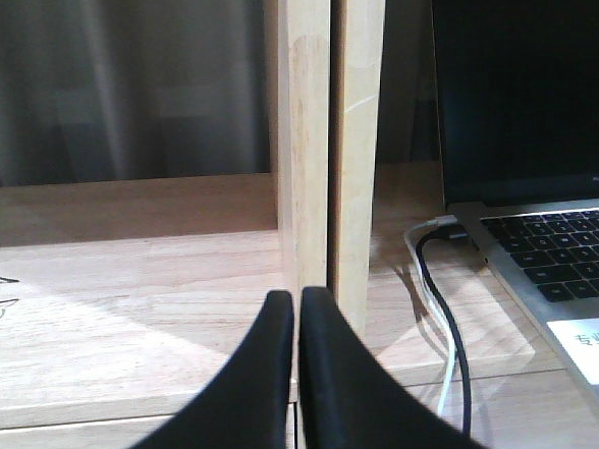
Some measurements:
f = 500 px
Operator: please estimate depth for the laptop
I need it in mm. Leave out the unit. If it isn't there, say 'can't see it'.
Robot: 372
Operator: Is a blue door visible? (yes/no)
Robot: no
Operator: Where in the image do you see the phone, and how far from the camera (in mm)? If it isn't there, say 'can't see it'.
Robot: can't see it
Operator: How far off is point (575, 278) from point (555, 266)? I need it in mm. Leave out the unit.
Robot: 16
